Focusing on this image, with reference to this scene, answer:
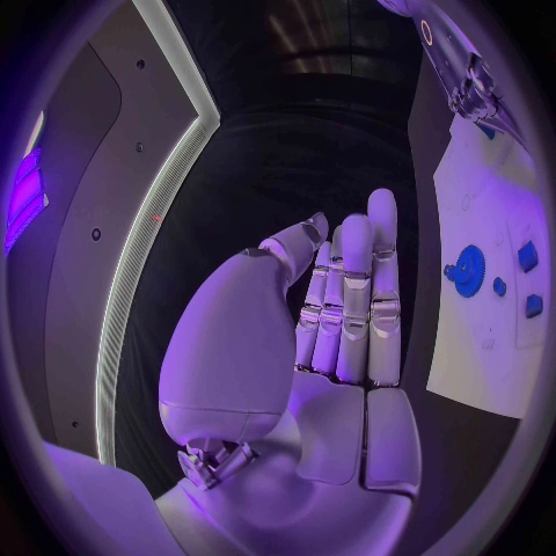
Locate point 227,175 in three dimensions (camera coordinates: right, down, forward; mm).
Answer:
(-404, -639, 1073)

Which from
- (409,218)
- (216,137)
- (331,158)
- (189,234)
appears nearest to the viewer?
(409,218)

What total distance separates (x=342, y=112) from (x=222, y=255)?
1.11 metres

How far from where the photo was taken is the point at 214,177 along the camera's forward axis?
1149mm

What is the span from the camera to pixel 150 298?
3.569ft

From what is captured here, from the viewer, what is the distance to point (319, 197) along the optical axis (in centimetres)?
69.0

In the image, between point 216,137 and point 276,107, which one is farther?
point 216,137

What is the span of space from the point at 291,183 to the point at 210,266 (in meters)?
0.61

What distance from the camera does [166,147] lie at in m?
1.28

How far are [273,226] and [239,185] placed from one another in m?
0.44

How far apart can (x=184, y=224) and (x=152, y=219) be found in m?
0.58

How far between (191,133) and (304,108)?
55.53 inches

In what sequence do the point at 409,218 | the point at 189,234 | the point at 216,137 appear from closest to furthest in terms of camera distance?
the point at 409,218, the point at 189,234, the point at 216,137

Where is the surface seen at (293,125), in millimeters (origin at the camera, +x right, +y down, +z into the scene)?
(100, -888, 925)

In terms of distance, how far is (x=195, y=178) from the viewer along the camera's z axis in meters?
1.32

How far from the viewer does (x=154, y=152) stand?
3.930ft

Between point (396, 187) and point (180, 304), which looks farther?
point (180, 304)

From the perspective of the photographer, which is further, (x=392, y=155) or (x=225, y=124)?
(x=225, y=124)

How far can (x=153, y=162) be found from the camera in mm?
1225

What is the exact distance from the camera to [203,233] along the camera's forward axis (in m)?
1.00

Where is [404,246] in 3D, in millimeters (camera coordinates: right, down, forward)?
(484, -100, 485)

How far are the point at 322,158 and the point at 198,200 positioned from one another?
3.312 ft

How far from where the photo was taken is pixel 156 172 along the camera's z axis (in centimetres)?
128.4
